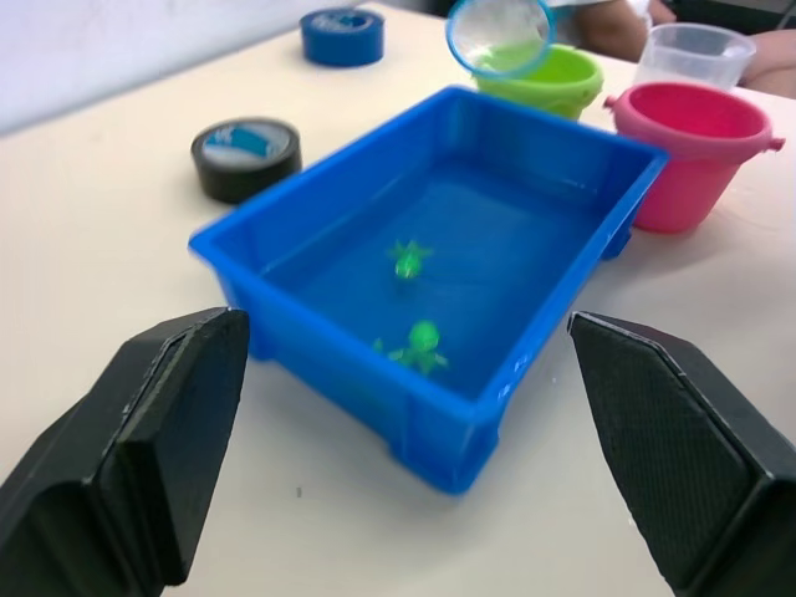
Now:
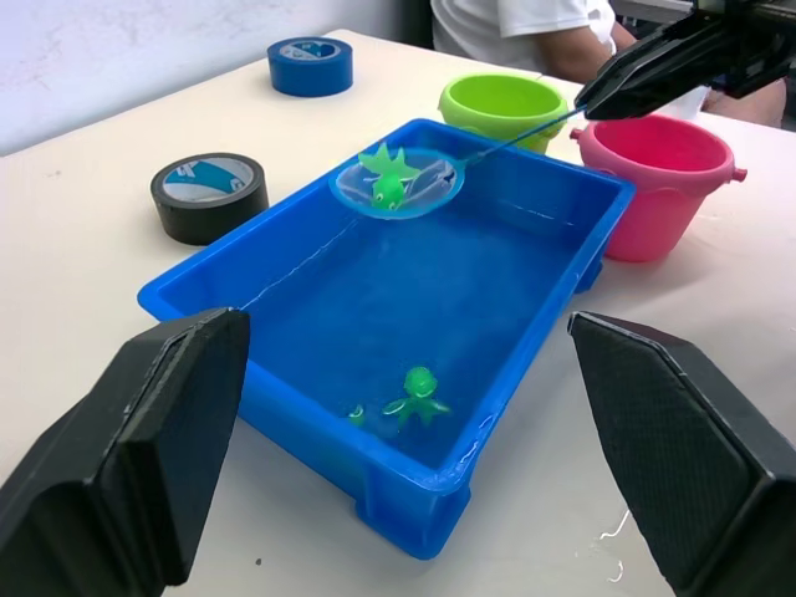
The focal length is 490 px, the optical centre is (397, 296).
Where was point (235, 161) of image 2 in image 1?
[272, 126]
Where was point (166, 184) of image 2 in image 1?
[205, 147]
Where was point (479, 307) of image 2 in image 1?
[508, 270]
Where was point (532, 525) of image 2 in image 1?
[556, 471]
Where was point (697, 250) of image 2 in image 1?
[727, 222]
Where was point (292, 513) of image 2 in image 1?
[329, 450]
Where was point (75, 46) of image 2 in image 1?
[115, 14]
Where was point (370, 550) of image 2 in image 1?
[401, 486]
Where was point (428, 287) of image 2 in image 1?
[458, 250]
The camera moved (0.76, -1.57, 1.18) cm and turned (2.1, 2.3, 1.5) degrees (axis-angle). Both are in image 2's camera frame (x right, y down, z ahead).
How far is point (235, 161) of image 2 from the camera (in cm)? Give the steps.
Same point in image 1: (272, 126)
Lens distortion: small
With the camera's turn undone = (272, 126) rotated by (-2.1, -2.3, -1.5) degrees = (248, 148)
Parallax in x = 248 - 235 = 13 px
Pixels from centre = 248 - 397 = -149 px
Depth = (focal length * move right - pixels from centre * move ahead) / parallax = (490 * 0.76 - (-149) * 1.18) / 13 = (372.4 - (-175.82)) / 13 = 548.22 / 13 = 42.2 cm
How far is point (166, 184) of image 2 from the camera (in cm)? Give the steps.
Same point in image 1: (205, 147)
Lens distortion: small
With the camera's turn undone = (205, 147) rotated by (-2.1, -2.3, -1.5) degrees = (180, 169)
Parallax in y = 169 - 184 = -15 px
Pixels from centre = 169 - 296 = -127 px
Depth = (focal length * move down - pixels from centre * move ahead) / parallax = (490 * (-1.57) - (-127) * 1.18) / (-15) = (-769.3 - (-149.86)) / (-15) = -619.44 / (-15) = 41.3 cm
